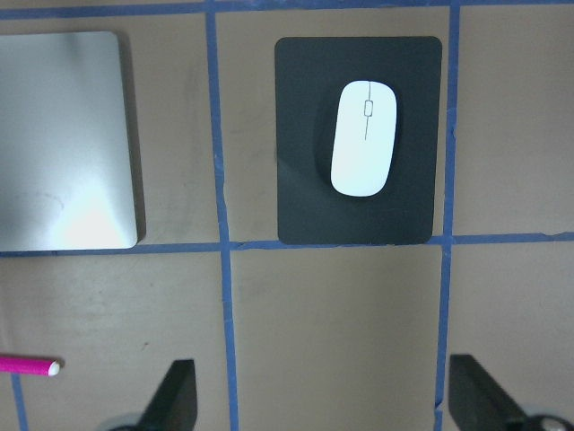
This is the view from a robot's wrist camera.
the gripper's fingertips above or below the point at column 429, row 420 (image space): above
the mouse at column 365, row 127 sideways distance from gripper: right: 2.4 in
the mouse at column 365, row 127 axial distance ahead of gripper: 10.0 in
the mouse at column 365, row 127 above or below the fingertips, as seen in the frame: above
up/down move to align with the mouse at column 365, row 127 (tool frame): up: 4.5 in
